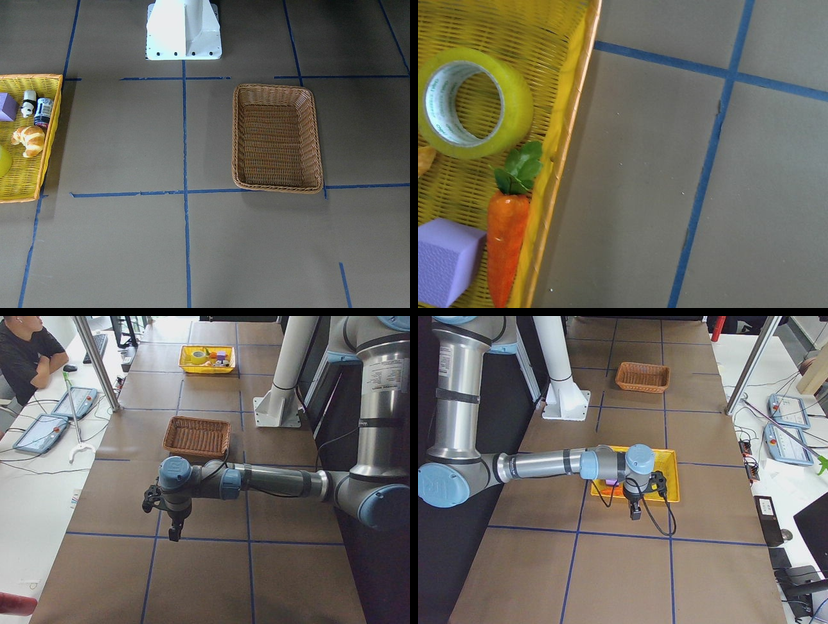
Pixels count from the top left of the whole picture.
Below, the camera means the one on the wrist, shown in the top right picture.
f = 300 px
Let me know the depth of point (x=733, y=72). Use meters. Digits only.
0.329
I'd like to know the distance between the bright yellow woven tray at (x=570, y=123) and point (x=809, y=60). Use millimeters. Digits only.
269
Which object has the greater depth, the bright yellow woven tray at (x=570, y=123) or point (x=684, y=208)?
point (x=684, y=208)
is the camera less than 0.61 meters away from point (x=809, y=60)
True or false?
True
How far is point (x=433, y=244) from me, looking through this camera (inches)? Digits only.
11.4
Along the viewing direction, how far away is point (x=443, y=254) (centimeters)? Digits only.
28.8
